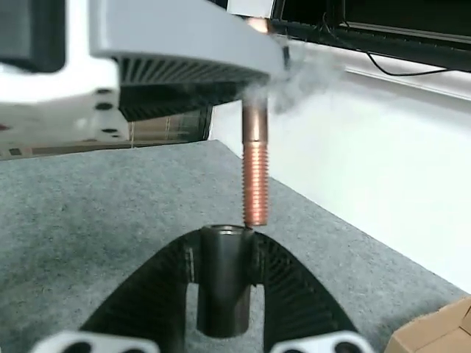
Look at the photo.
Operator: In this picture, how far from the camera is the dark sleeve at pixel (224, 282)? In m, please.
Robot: The camera is 0.113 meters from the dark sleeve at pixel (224, 282).
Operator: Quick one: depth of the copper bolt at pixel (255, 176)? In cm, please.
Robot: Its depth is about 12.7 centimeters.
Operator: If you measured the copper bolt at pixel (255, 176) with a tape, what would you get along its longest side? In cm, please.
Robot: I'd guess 4.8 centimeters.
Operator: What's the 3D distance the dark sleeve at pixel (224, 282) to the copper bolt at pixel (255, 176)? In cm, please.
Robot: Approximately 4.0 centimeters.
